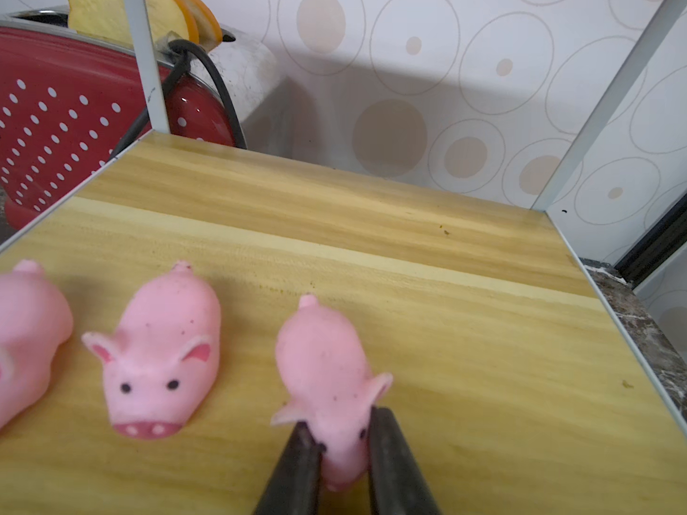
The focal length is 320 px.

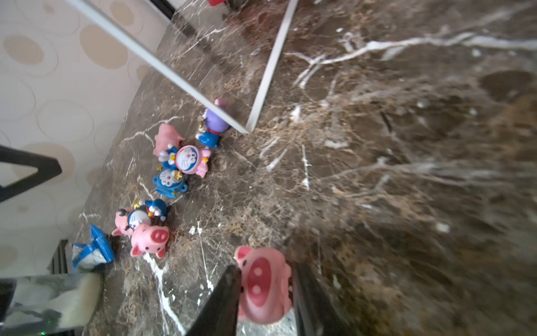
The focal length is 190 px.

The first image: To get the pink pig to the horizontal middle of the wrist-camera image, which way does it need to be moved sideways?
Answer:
right
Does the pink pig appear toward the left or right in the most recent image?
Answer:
left
